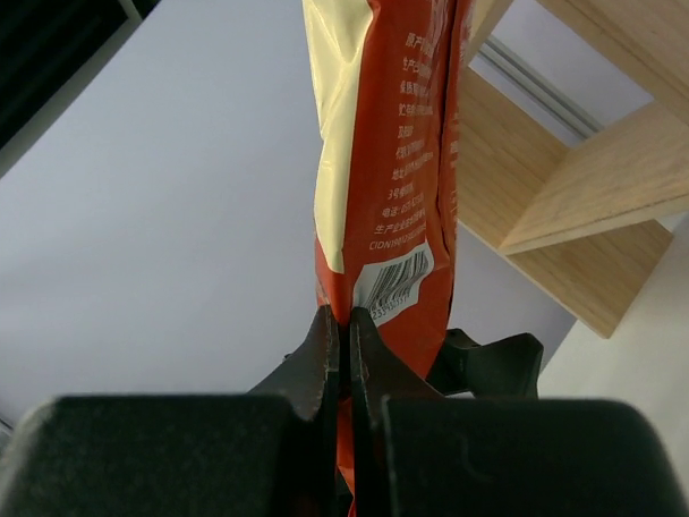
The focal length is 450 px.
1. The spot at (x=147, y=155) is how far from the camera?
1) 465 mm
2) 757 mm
2
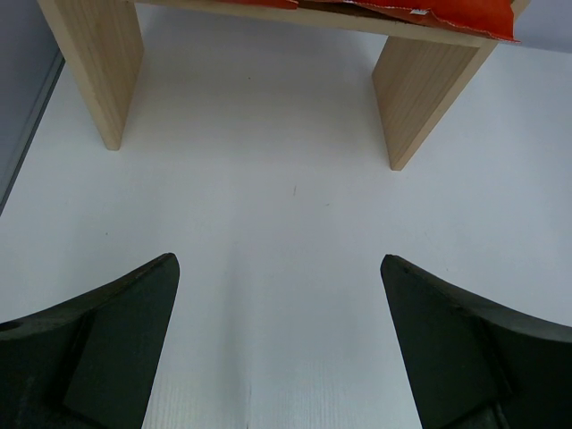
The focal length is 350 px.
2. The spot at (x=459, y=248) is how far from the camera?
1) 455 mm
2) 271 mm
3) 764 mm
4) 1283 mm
1
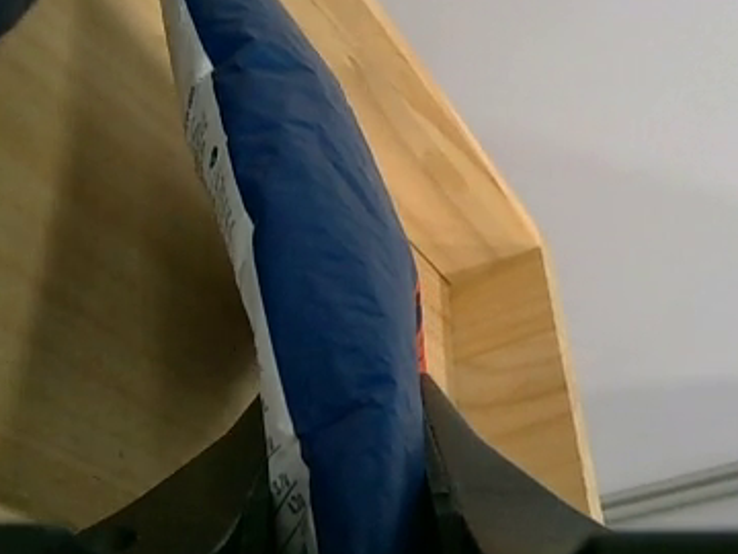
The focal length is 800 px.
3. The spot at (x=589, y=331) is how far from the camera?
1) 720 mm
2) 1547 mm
1
